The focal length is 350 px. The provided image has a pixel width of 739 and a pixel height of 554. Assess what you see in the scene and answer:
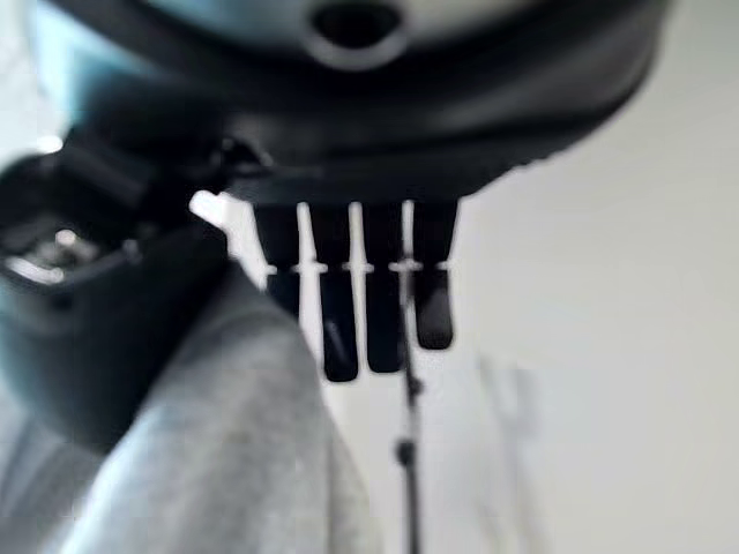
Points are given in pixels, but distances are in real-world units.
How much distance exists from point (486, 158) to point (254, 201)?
1.98 inches

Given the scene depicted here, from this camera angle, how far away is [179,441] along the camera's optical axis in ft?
0.215

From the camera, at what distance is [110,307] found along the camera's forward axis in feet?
0.221

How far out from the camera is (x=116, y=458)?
6.6 cm

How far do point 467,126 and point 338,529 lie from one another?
3.93 inches

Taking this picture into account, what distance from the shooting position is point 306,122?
53mm

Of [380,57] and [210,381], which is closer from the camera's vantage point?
[380,57]

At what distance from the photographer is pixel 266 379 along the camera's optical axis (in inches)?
3.13

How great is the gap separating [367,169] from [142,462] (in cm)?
6.7

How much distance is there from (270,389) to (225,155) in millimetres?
50

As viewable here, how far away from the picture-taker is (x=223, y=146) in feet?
0.199

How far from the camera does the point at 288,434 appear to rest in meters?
0.078

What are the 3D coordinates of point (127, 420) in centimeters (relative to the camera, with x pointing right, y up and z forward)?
(-5.9, -3.2, 8.5)

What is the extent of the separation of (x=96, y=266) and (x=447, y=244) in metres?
0.095

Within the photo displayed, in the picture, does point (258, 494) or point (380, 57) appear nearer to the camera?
point (380, 57)

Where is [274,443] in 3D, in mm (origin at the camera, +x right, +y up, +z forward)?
(-20, -33, 75)

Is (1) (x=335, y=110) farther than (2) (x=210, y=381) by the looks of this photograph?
No

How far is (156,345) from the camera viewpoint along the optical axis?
2.98 inches

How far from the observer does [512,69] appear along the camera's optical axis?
0.045 meters

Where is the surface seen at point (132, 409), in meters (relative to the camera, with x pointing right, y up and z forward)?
(-0.056, -0.028, 0.082)

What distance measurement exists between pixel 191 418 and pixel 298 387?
0.024m
